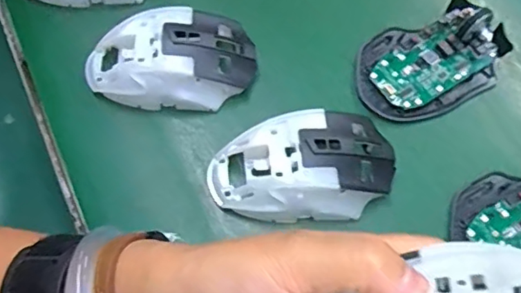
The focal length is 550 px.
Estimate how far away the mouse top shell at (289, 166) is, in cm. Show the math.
Edges: (206, 170), (395, 161)
Actual size ~ 11.8 cm
Size in the image = sqrt((395 - 206)**2 + (170 - 161)**2) = 189 px
Distance from the camera = focal length * actual size / size in the image = 550 * 11.8 / 189 = 34.3 cm
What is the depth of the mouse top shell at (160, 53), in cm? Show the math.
Edges: (87, 58), (256, 61)
Actual size ~ 11.6 cm
Size in the image = sqrt((256 - 87)**2 + (61 - 58)**2) = 169 px
Distance from the camera = focal length * actual size / size in the image = 550 * 11.6 / 169 = 37.8 cm
